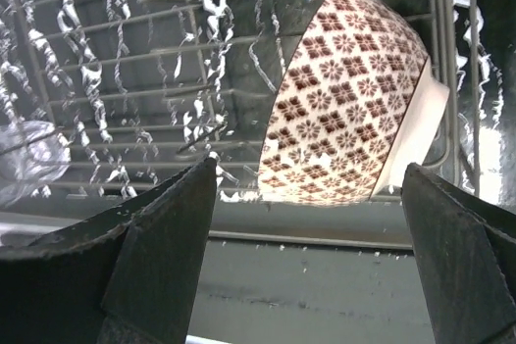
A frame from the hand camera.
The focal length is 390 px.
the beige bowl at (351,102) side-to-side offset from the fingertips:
Right by 0.018 m
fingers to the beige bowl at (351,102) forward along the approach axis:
0.019 m
